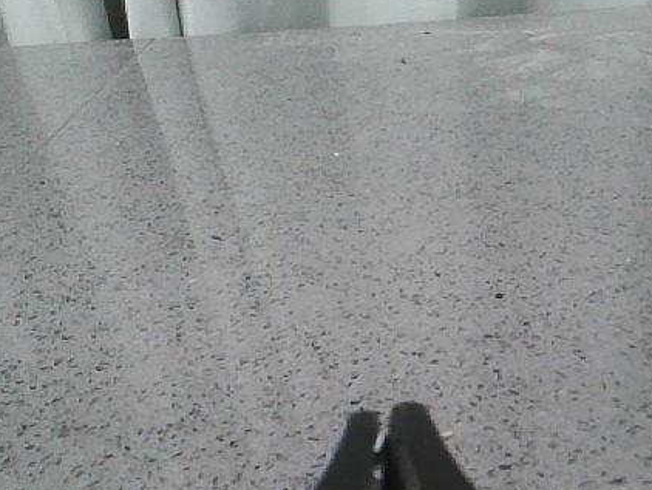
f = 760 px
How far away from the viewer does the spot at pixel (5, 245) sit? 34.2cm
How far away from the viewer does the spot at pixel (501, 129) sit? 40.7cm
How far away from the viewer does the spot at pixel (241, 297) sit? 28.6cm
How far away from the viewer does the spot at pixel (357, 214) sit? 33.6cm
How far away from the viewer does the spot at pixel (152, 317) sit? 27.9cm
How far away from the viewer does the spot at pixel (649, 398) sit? 21.4cm
